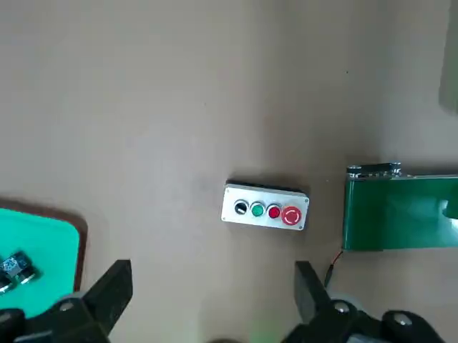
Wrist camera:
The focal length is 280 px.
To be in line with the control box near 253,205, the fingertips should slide 5 cm to the right.
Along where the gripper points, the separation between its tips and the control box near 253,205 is 39 cm.
